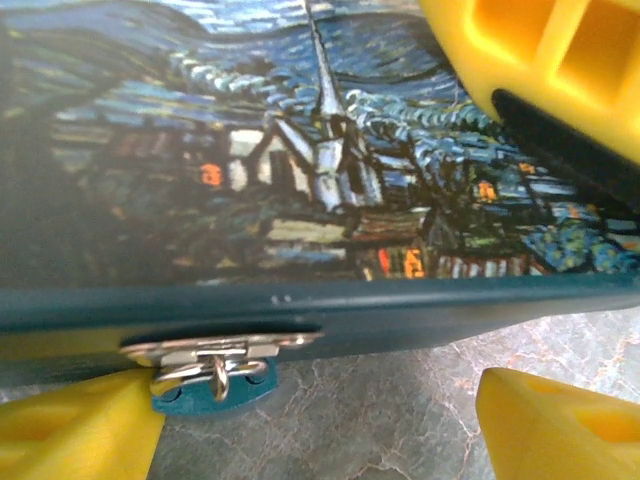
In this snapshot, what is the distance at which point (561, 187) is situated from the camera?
6.0 centimetres

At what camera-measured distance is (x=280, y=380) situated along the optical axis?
4.20 inches

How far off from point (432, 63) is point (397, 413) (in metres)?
0.093

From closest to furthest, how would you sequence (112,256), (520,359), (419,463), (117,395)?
(112,256), (117,395), (419,463), (520,359)

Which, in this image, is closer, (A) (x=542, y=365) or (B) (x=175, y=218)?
(B) (x=175, y=218)

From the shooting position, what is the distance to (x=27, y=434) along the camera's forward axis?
2.76 inches

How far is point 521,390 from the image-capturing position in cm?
7.7

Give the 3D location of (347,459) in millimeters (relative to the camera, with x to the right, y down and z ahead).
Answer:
(9, 58, 104)

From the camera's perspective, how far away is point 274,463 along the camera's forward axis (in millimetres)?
98

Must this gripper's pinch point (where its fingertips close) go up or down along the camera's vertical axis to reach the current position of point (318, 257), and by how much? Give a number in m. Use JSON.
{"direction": "up", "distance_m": 0.033}

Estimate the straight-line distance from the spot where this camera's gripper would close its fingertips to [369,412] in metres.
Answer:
0.026

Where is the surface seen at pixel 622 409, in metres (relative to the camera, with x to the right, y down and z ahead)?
(0.055, 0.030, 0.070)

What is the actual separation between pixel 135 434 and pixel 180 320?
5.2 cm

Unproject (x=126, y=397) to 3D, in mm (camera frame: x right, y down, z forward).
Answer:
(-38, 31, 78)

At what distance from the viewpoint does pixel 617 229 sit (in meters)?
0.061

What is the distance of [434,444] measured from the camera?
113mm

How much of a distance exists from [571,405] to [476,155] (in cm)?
5.0

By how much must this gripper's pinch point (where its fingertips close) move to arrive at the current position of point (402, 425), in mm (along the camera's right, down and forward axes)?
(24, 18, 19)

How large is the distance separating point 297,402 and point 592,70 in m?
0.095

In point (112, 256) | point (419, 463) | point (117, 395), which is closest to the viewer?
point (112, 256)

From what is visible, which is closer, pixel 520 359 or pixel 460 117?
pixel 460 117

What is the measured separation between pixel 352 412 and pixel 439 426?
0.028 m

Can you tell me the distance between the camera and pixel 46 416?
7.1cm

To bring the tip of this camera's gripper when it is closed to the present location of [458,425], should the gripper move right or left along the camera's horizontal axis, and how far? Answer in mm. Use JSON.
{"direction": "right", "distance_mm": 42}

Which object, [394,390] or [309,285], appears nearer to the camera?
[309,285]

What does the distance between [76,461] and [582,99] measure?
3.45 inches

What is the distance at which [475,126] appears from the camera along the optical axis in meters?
0.062
